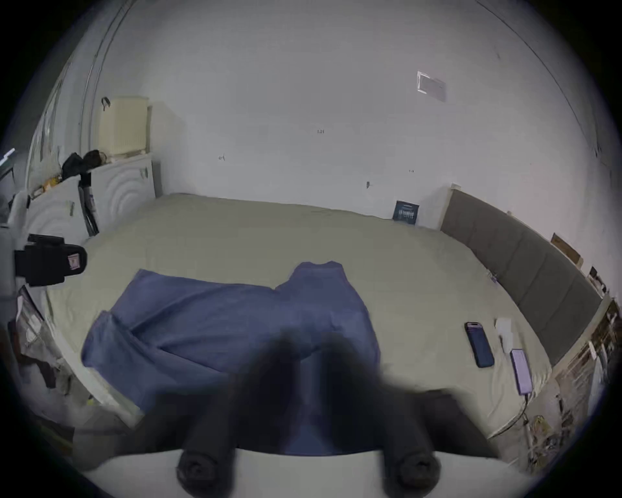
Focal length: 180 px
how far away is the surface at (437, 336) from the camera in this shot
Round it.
about 35 centimeters
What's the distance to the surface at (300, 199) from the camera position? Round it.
about 116 centimeters
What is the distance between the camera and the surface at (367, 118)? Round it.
about 88 centimeters
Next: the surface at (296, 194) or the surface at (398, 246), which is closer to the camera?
the surface at (398, 246)
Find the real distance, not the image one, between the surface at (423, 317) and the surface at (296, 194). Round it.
about 99 centimeters
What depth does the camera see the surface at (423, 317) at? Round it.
about 41 centimeters
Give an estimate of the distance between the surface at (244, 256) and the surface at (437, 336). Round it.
about 59 centimeters
